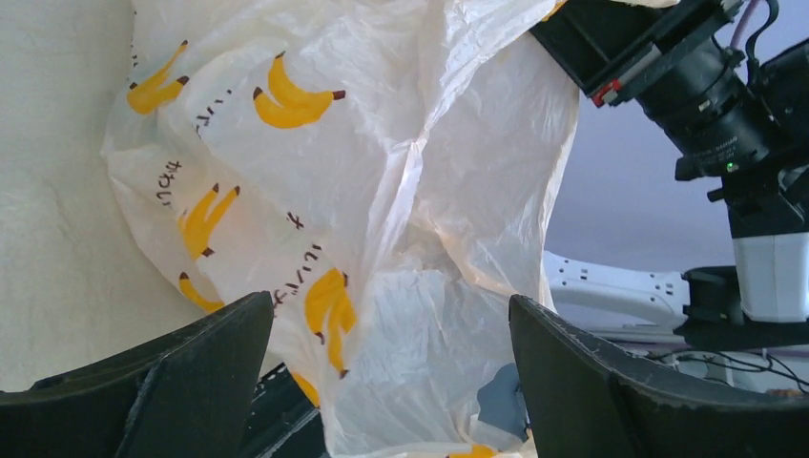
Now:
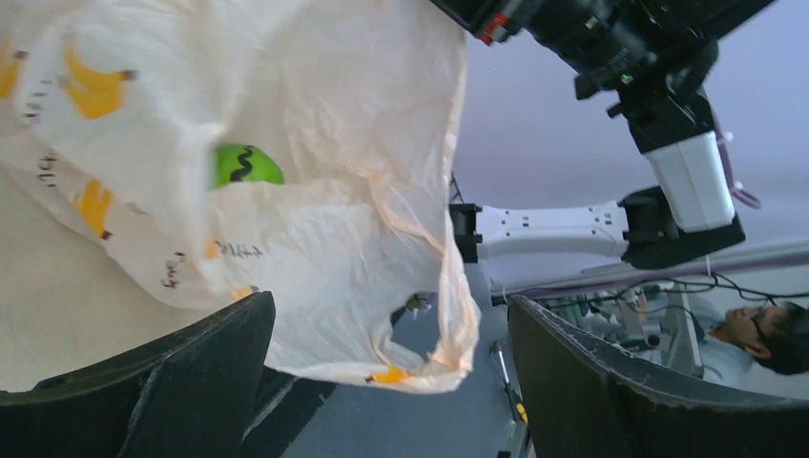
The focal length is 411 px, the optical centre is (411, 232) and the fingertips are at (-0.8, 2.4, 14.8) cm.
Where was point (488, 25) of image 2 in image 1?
[603, 88]
